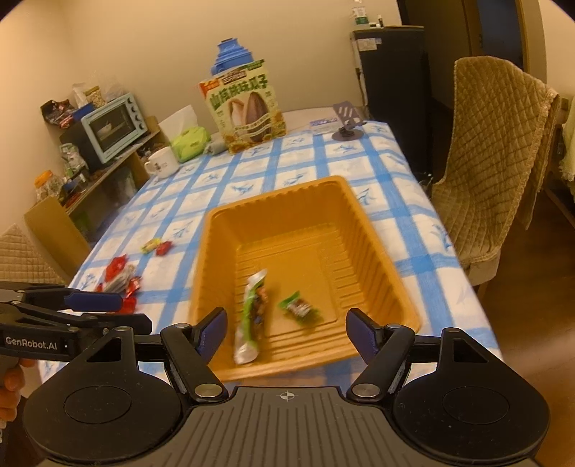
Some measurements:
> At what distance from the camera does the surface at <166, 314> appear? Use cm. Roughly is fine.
The depth is 36 cm.
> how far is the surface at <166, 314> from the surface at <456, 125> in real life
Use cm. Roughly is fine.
Roughly 100 cm.
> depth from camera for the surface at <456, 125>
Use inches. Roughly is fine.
About 29 in.
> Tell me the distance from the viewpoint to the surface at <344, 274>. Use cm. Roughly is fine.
Its depth is about 34 cm.
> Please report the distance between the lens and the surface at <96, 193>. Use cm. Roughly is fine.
It's about 136 cm away.
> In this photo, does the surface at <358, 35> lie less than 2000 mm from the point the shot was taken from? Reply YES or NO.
YES.
